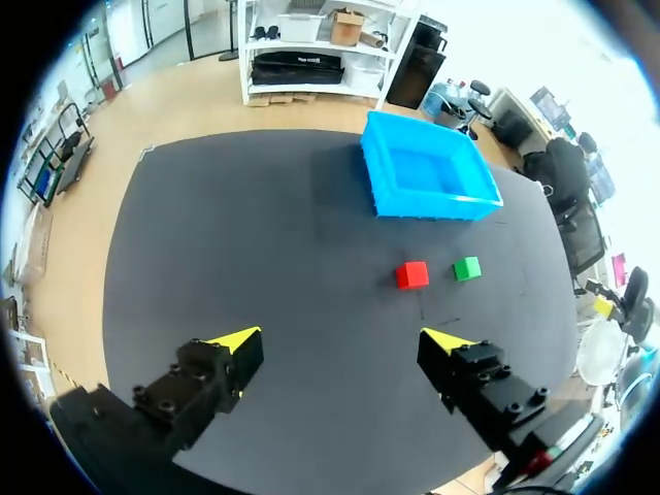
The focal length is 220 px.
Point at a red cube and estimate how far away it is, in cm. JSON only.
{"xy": [410, 273], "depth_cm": 26.0}
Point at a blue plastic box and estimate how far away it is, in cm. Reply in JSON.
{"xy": [429, 172], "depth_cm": 36.1}
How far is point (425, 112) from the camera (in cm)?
168.7
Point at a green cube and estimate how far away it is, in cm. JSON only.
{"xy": [466, 268], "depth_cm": 28.1}
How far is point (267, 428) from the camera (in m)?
0.19
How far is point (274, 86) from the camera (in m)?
1.23
